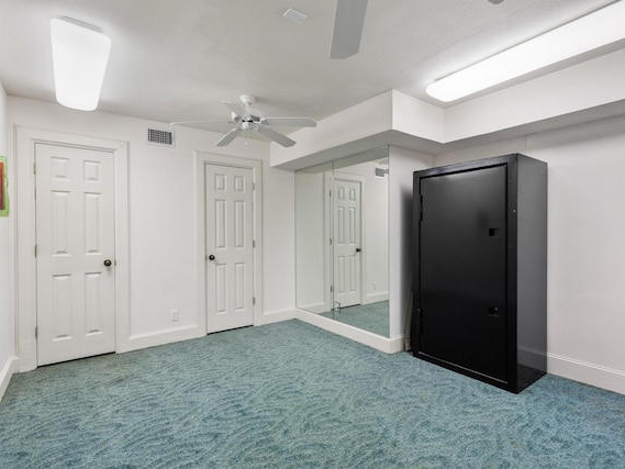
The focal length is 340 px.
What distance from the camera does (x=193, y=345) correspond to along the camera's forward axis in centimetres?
368

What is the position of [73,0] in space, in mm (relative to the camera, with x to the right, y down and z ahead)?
(-1282, -1251, 1773)

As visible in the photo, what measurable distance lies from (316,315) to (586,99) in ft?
11.2

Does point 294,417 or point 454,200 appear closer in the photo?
point 294,417

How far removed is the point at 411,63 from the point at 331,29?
2.45 ft

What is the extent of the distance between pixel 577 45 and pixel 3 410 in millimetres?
4541

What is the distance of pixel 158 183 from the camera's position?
3.72m

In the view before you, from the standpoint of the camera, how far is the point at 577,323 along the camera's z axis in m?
2.86

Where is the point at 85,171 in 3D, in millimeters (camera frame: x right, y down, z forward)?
(-2271, -625, 3310)

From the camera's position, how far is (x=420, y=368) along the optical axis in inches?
121

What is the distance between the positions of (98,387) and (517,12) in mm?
3905

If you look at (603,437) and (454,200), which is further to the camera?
(454,200)

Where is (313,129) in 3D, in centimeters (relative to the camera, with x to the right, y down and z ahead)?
(1, -119, 379)

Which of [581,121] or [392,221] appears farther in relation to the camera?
[392,221]

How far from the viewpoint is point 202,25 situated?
79.0 inches

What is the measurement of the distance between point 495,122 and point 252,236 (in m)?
2.98

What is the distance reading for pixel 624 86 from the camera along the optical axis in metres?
2.24

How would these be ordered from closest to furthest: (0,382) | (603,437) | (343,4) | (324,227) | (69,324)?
(343,4)
(603,437)
(0,382)
(69,324)
(324,227)

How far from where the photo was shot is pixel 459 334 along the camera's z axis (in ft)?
9.77

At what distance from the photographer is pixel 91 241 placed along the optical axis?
3.35m

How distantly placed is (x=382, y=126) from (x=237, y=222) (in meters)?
2.21

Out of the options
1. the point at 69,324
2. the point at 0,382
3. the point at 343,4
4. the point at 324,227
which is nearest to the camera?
the point at 343,4

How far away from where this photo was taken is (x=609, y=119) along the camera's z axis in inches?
105
